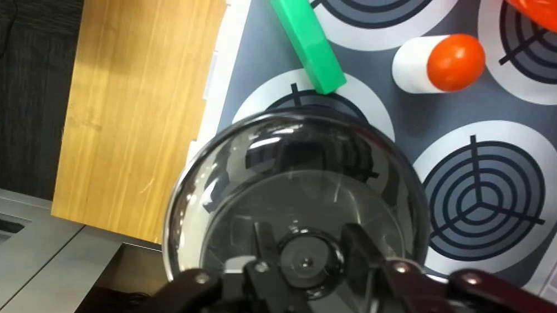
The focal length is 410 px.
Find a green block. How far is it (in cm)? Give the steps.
Pixel: (289, 17)
Edge pixels: (294, 49), (324, 34)
Span in the image = √((324 − 294)² + (49 − 34)²) = 34 px
Actual span ≈ 1.9 cm
Distance = focal length × actual span ÷ span in the image = 410 × 1.9 ÷ 34 = 22.9 cm
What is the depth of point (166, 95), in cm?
77.7
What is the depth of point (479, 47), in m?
0.211
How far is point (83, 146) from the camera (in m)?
0.798
